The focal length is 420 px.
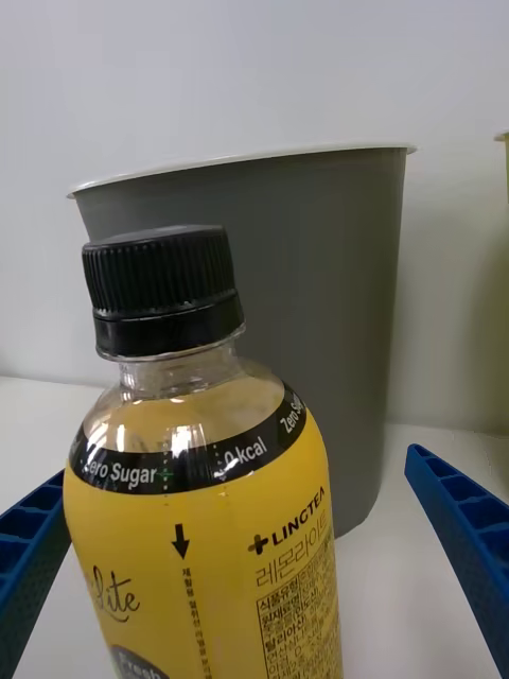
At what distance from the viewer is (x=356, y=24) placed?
29.1 centimetres

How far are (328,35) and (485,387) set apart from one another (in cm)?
30.3

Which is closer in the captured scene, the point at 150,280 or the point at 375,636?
the point at 150,280

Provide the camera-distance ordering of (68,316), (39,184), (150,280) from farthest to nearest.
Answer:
(68,316) → (39,184) → (150,280)

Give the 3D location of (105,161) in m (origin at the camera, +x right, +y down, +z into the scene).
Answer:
(-0.147, -0.178, 0.411)

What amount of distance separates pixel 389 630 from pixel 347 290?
0.171 meters

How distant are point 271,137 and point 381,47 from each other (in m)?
0.099

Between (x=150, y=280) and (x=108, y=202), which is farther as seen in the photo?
(x=108, y=202)

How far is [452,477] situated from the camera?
0.124 metres

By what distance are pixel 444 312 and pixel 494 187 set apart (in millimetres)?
100

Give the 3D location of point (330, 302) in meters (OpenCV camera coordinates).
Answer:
(0.038, -0.018, 0.204)

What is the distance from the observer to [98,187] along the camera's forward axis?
0.602 feet

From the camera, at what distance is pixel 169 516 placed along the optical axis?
72 mm

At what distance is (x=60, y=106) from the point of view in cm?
40.5

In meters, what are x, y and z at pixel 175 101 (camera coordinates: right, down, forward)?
(-0.068, -0.209, 0.360)

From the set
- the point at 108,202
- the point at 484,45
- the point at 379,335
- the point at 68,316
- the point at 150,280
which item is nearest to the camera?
the point at 150,280

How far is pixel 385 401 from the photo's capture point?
277 mm

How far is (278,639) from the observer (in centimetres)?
8.5

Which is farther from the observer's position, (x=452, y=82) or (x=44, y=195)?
(x=44, y=195)

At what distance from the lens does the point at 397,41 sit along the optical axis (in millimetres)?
286

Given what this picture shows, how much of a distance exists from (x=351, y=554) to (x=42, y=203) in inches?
18.13

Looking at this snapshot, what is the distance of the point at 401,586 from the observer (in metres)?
0.228

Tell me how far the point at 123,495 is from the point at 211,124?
0.354m
